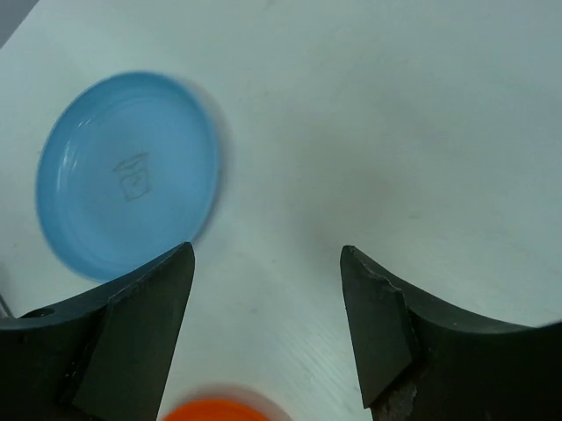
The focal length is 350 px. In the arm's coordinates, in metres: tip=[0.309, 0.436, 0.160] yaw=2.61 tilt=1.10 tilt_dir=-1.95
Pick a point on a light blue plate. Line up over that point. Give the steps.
Light blue plate: at (127, 173)
Spot straight below the gripper: (320, 267)
Offset right in the image ≈ -0.188 m
Offset up in the image ≈ 0.093 m
Image right, in the arm's axes = (cos(yaw), sin(yaw)) = (cos(2.61), sin(2.61)) = (-0.862, 0.507)
Image up, in the arm's axes = (-sin(yaw), cos(yaw)) = (-0.507, -0.862)
Move = offset right · image right + offset up · image up = -0.188 · (-0.862, 0.507) + 0.093 · (-0.507, -0.862) = (0.115, -0.175) m
Target = tip + move = (0.309, 0.436) + (0.115, -0.175) = (0.424, 0.261) m
Length of the move = √(0.115² + (-0.175)²) = 0.209 m
Lined up already (within 0.02 m)? 0.209 ≥ 0.02, so no
